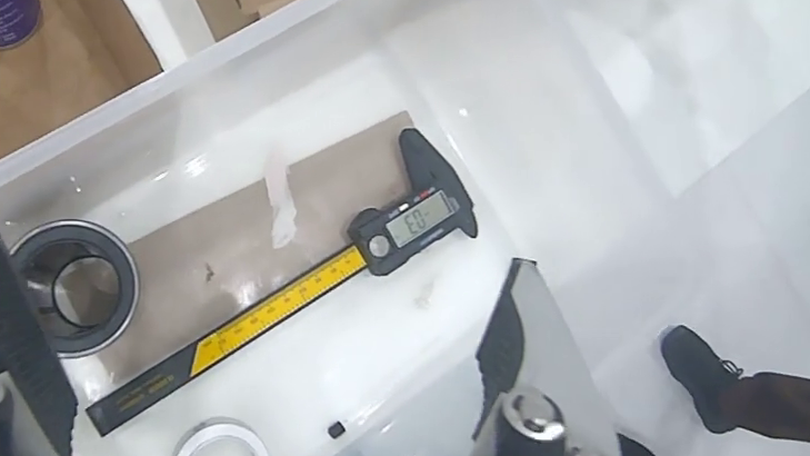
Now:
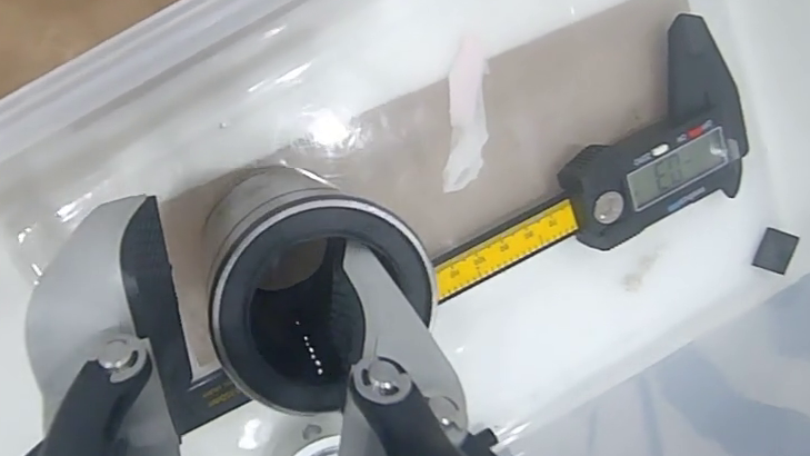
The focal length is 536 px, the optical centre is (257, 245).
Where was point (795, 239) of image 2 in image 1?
[534, 263]
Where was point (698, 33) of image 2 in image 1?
[417, 138]
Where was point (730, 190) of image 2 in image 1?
[470, 232]
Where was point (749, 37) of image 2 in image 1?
[461, 136]
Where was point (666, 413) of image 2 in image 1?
[463, 391]
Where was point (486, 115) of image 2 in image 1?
[292, 199]
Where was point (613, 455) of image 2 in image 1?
[428, 425]
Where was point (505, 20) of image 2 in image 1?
[293, 142]
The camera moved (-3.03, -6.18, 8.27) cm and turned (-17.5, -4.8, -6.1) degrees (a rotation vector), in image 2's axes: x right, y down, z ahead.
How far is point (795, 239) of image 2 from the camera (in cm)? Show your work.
In image 1: (534, 263)
Lens distortion: too large to triangulate
Depth ~ 20.6 cm
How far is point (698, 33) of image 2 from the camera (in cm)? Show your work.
In image 1: (417, 138)
Lens distortion: too large to triangulate
Depth ~ 17.8 cm
